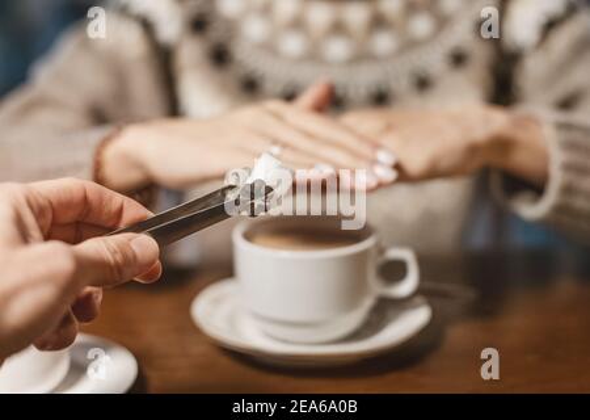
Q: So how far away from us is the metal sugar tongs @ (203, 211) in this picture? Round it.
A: 52 cm
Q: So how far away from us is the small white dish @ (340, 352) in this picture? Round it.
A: 64 cm
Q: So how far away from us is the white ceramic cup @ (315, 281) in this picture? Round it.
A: 65 cm
